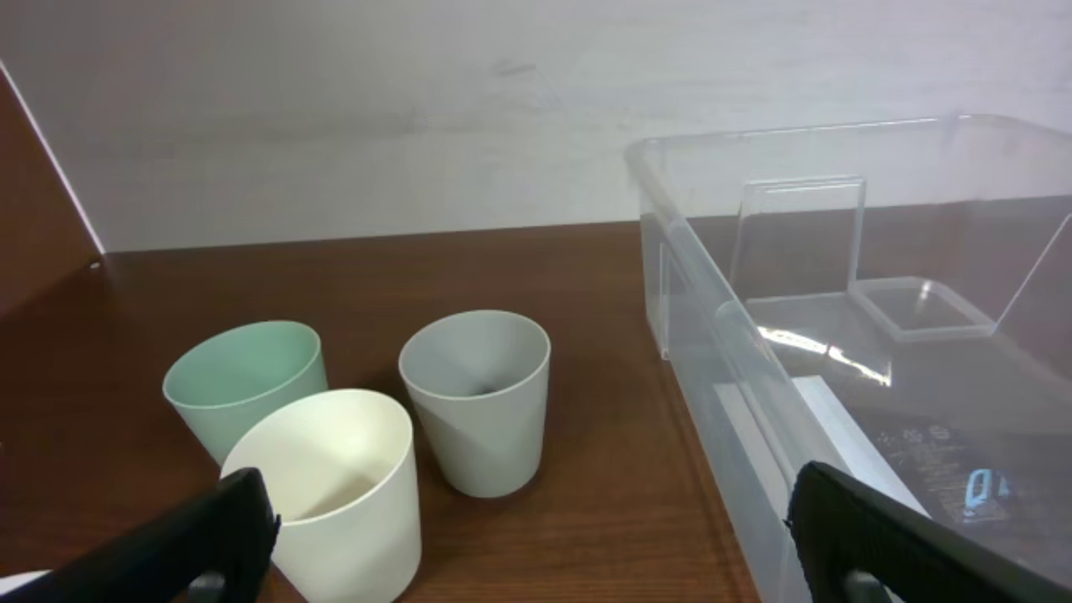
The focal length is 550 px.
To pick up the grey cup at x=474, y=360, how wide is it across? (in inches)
Roughly 2.6 in
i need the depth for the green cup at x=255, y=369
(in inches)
Roughly 12.8 in
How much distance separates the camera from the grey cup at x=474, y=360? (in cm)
Roughly 32.3 cm
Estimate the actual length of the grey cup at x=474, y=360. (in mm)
Roughly 99 mm
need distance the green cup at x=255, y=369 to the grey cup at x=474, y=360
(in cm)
Roughly 13.2 cm
